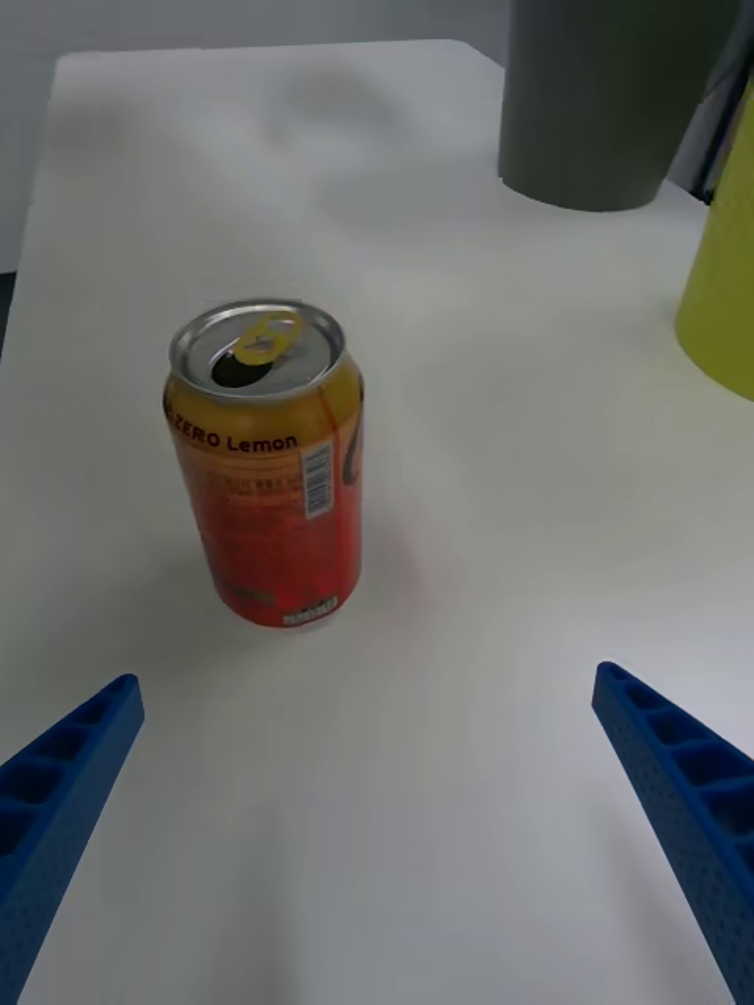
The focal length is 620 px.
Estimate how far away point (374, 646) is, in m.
0.259
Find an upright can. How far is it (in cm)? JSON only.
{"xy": [267, 465], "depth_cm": 18.8}
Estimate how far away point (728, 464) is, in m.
0.344
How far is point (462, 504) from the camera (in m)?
0.317
